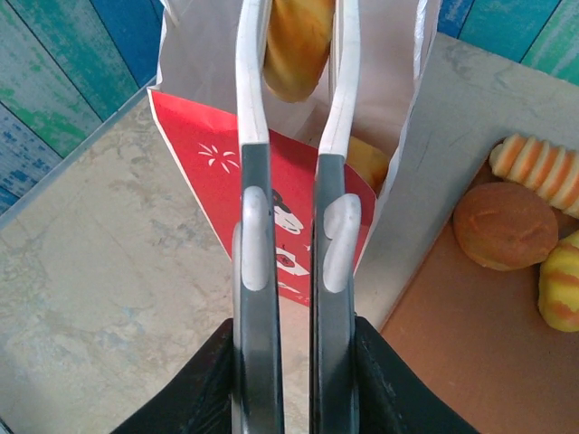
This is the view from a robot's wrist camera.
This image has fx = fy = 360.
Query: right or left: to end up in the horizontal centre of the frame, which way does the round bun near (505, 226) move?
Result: left
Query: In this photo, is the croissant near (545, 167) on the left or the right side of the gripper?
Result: right
